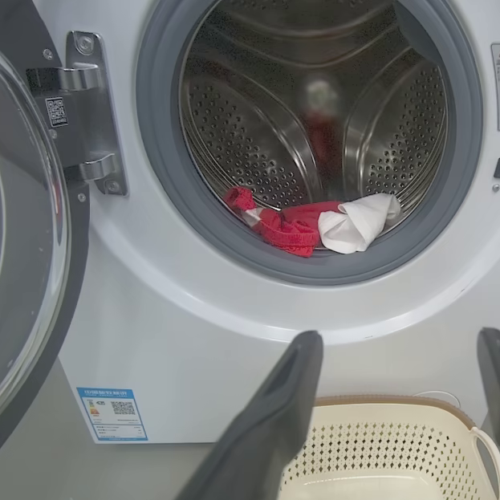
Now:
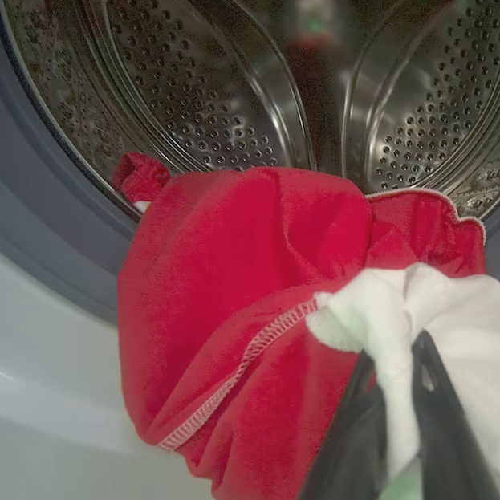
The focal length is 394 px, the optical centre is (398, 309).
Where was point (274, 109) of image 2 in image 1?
[296, 154]
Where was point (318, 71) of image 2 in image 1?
[323, 128]
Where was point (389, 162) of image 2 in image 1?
[375, 182]
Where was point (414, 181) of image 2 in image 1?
[393, 193]
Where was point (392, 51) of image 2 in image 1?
[368, 111]
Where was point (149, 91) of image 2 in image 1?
[217, 149]
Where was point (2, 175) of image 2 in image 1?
[195, 196]
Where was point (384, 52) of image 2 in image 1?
[364, 112]
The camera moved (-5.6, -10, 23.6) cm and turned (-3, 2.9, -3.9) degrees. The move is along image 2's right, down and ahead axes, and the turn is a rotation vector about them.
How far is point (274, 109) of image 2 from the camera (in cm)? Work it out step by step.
Same point in image 1: (296, 154)
Lens distortion: small
Corrected for the turn = (296, 154) rotated by (3, -2.9, 3.9) degrees = (284, 120)
Disparity in y = 120 - 109 = 11 px
Pixels from centre = 120 - 309 = -189 px
Depth = (focal length * move down - pixels from centre * move ahead) / disparity = (394 * (-10) - (-189) * 23.6) / 11 = (-3940 - (-4460.4)) / 11 = 520.4 / 11 = 47.3 cm
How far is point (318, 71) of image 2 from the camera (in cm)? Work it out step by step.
Same point in image 1: (323, 128)
Lens distortion: too large to triangulate
Depth ~ 46.7 cm
